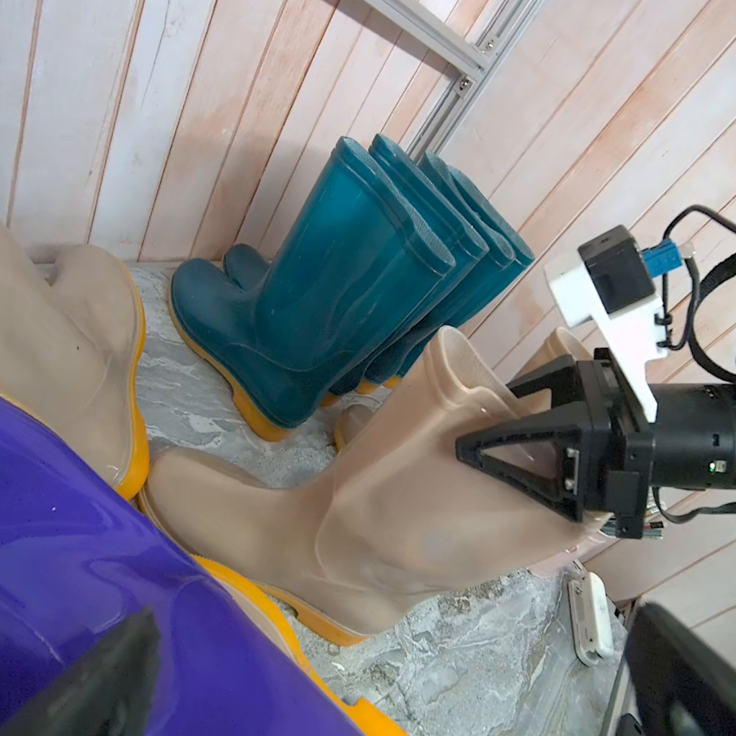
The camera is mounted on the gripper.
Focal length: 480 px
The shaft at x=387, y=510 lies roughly twenty-two centimetres from the fingertips.
